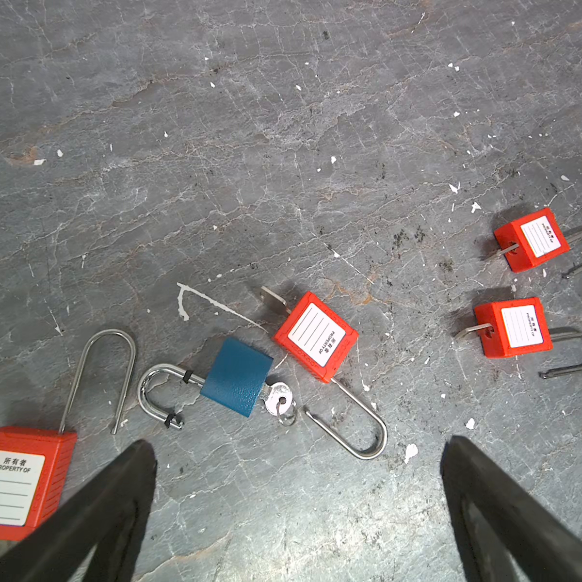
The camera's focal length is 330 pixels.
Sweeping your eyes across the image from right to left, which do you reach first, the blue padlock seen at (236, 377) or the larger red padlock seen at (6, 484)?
the blue padlock
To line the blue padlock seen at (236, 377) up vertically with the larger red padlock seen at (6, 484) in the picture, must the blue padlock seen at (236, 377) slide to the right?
no
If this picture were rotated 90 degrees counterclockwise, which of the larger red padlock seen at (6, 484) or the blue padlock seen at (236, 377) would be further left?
the blue padlock
